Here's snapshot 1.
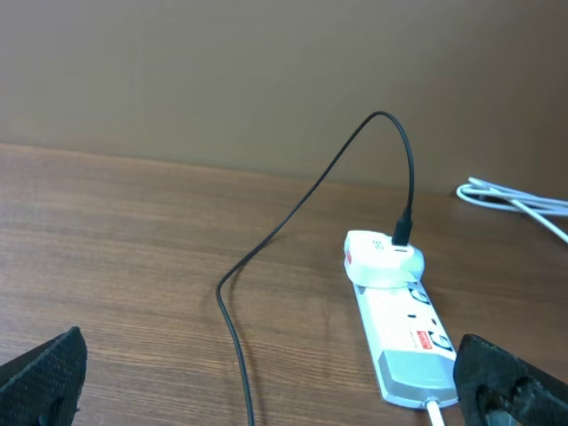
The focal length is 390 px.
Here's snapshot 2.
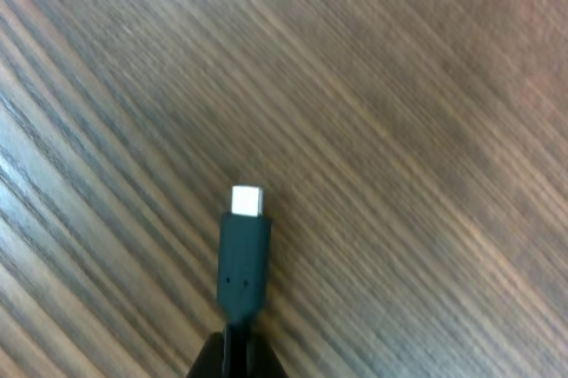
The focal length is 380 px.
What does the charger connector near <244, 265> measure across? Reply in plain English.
About 1.2 cm, judging by the image.
